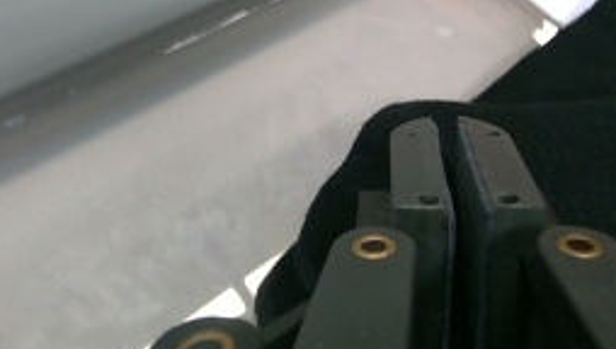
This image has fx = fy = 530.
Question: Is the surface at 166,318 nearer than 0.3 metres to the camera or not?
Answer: yes

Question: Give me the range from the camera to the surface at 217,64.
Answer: I'd say 0.166 metres.

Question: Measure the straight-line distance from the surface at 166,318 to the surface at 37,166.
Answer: Close to 0.055 metres.

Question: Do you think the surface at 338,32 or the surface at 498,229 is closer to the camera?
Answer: The surface at 498,229, I think.

